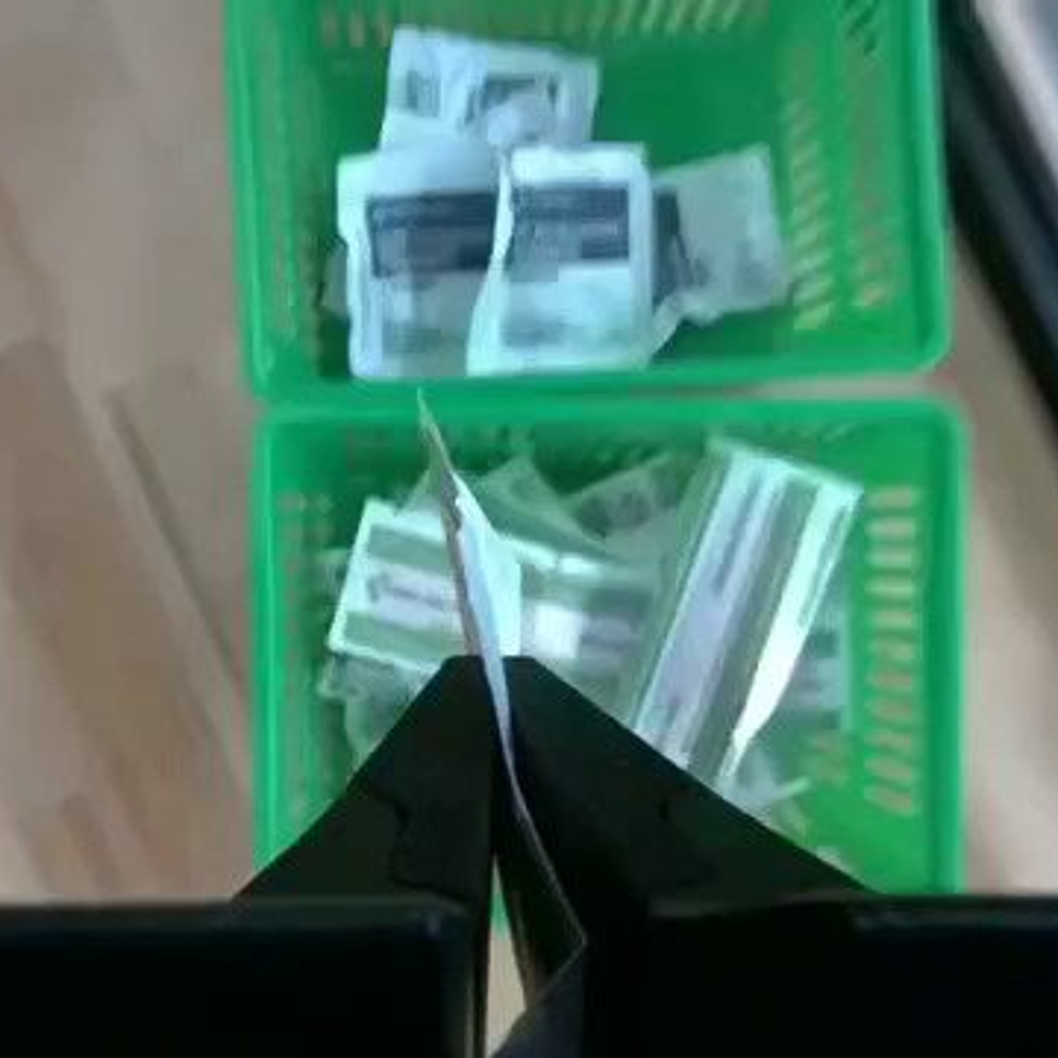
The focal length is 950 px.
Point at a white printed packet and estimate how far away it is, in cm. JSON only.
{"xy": [483, 89], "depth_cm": 24.6}
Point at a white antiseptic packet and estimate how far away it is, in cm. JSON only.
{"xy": [415, 192], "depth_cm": 23.5}
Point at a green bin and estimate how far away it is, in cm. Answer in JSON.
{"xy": [794, 74], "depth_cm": 24.6}
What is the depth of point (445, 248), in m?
0.238
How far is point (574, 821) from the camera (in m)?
0.070
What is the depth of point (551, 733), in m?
0.083
